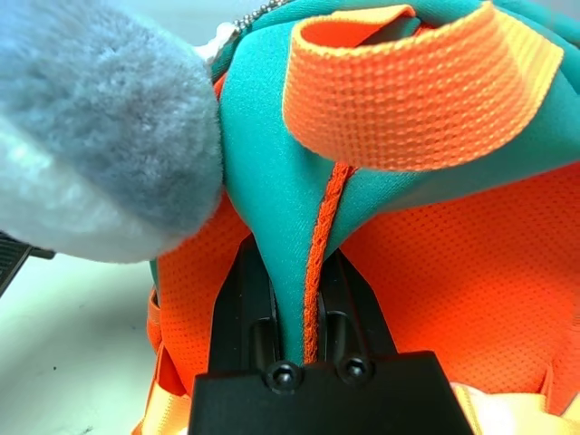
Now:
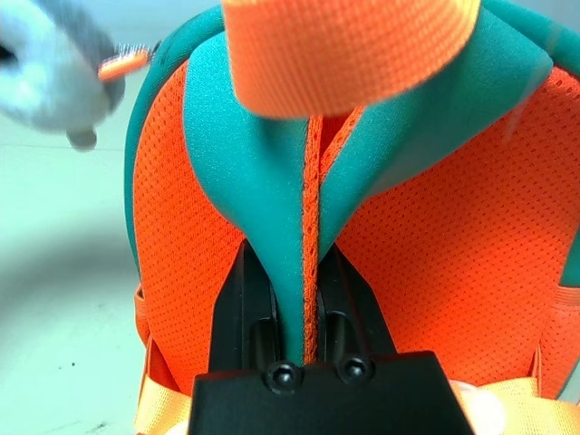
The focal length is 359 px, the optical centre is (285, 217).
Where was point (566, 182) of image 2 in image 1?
out of view
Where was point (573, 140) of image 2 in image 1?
out of view
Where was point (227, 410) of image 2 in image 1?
on the gripper
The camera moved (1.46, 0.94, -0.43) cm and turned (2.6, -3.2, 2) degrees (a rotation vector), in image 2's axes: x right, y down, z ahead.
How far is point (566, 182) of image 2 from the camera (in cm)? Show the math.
In image 1: out of view, so can't triangulate
Estimated depth ≈ 10.8 cm
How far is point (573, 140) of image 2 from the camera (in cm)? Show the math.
In image 1: out of view, so can't triangulate
Estimated depth ≈ 10.3 cm
